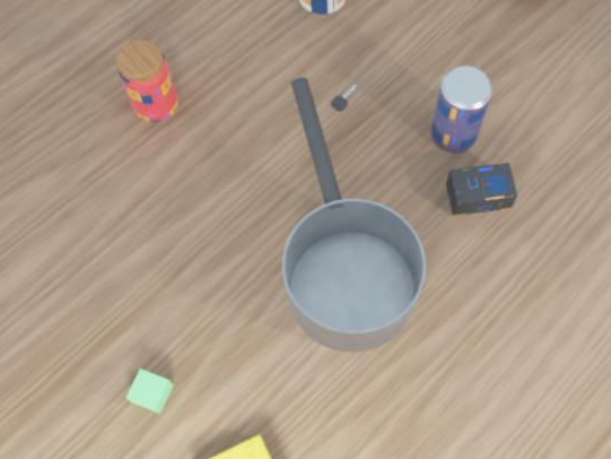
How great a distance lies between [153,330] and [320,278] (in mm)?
219

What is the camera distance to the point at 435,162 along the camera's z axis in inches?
43.07

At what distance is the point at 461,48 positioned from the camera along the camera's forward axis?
1168mm

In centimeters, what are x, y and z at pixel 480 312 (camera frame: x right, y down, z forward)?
(22.5, 10.7, 100.6)

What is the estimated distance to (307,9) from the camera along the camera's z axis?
1.19 m

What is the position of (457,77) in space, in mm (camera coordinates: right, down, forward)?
(195, -194, 1004)

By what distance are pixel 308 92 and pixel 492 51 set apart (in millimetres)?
331

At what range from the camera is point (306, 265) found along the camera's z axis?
1.03m

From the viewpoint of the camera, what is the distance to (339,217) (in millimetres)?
1007

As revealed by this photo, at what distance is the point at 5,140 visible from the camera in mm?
1124

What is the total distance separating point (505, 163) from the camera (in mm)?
1043

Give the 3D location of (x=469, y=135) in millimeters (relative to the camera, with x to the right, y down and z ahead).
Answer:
(219, -127, 1052)

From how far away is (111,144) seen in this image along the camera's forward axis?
3.667 feet

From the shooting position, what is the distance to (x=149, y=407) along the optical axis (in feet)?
3.13
